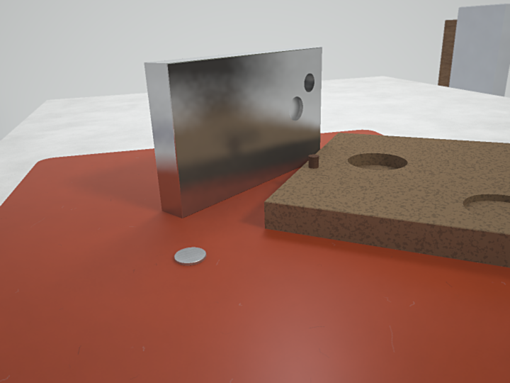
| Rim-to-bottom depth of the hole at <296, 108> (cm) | 0.4 |
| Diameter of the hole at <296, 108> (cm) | 2.1 |
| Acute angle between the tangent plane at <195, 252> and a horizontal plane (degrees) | 0 |
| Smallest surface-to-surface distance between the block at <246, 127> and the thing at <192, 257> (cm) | 4.9 |
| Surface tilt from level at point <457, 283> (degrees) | 0 |
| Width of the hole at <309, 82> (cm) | 1.7 |
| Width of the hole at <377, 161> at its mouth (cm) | 4.7 |
